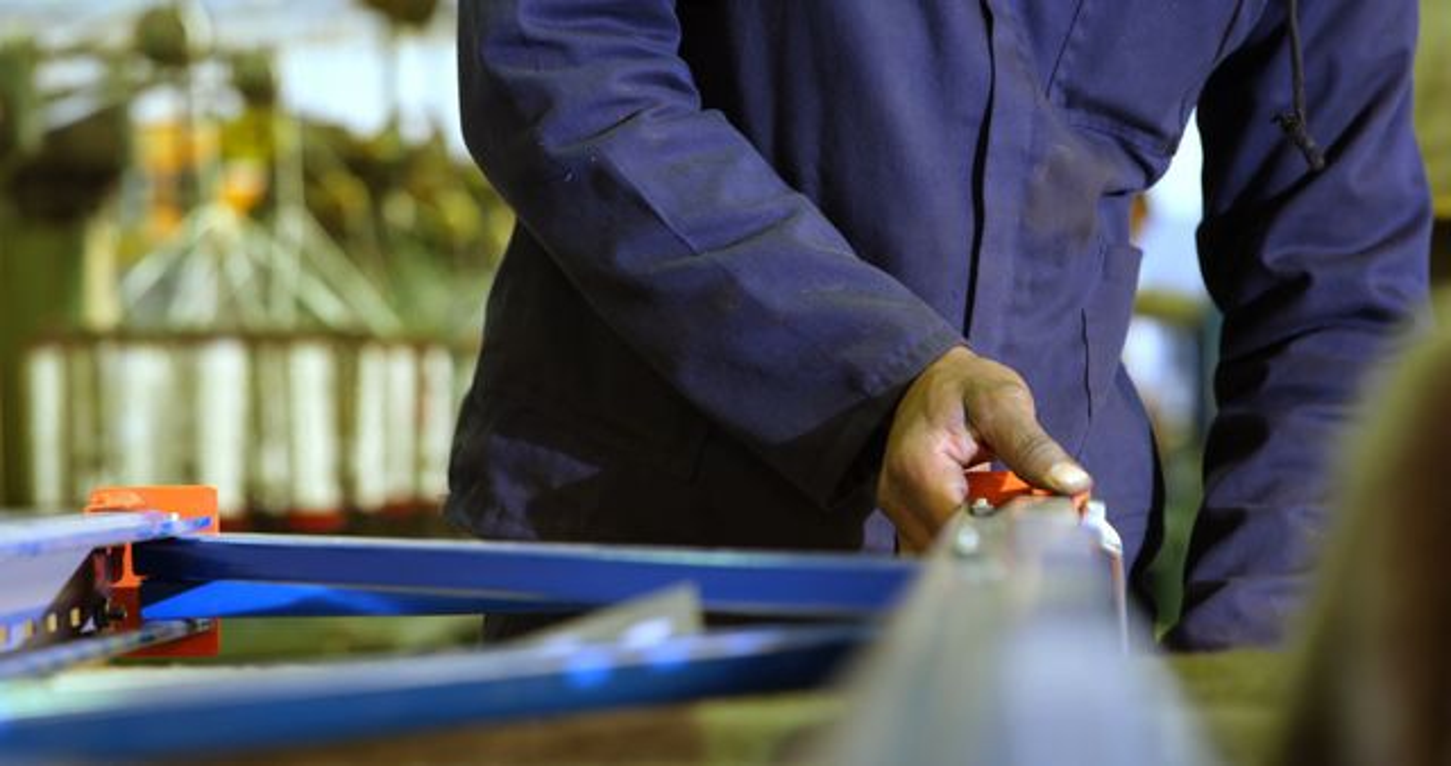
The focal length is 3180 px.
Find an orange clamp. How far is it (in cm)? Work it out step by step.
Position in the image: (132, 583)
Opposite edges: (150, 488), (173, 656)
Apparent span = √((173 - 150)² + (656 - 488)²) = 170 px
Real span ≈ 11.0 cm
Depth = focal length · real span / apparent span = 3180 · 11.0 / 170 = 205.8 cm
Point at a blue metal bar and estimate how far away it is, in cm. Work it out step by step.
Position in the image: (540, 569)
Opposite edges: (132, 549), (901, 583)
Apparent span = √((901 - 132)² + (583 - 549)²) = 770 px
Real span ≈ 41.0 cm
Depth = focal length · real span / apparent span = 3180 · 41.0 / 770 = 169.3 cm
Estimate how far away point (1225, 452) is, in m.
2.72
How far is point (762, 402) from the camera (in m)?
2.25
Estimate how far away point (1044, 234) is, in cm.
244.1
